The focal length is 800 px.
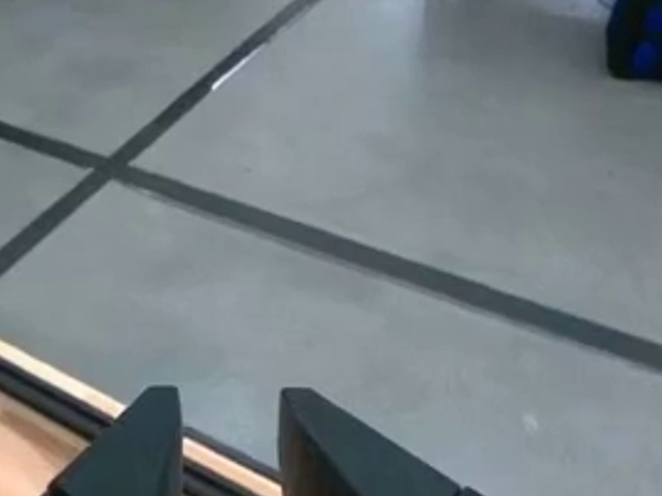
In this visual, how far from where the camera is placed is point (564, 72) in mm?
2763

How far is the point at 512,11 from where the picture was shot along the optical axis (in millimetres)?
3059

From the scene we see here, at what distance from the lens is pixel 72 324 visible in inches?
72.24

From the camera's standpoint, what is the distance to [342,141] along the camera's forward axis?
2436 millimetres

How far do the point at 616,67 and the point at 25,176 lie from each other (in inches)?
73.56

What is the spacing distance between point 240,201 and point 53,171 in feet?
1.907

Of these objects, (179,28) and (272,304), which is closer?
(272,304)

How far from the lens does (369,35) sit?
9.557 ft

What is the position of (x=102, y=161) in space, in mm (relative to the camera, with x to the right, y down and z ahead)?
(-678, -259, 2330)

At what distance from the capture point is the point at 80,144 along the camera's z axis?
7.844 ft

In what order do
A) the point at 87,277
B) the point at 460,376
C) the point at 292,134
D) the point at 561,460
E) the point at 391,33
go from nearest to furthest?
1. the point at 561,460
2. the point at 460,376
3. the point at 87,277
4. the point at 292,134
5. the point at 391,33

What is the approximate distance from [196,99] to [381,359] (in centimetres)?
119.4

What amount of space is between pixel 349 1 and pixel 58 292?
1.725 m

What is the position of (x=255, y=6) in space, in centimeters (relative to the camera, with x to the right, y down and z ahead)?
(-29.5, -90.9, 309.0)

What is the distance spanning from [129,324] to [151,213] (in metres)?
0.415

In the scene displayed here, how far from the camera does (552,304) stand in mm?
1978

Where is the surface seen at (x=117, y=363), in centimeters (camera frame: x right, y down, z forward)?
(-48.2, 26.1, 175.8)

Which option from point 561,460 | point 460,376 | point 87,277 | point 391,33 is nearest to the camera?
point 561,460

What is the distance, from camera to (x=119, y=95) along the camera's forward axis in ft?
8.540

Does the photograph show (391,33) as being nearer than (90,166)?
No

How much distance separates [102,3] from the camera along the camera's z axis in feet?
10.148

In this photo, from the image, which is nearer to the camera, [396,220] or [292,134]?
[396,220]

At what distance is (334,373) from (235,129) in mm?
983
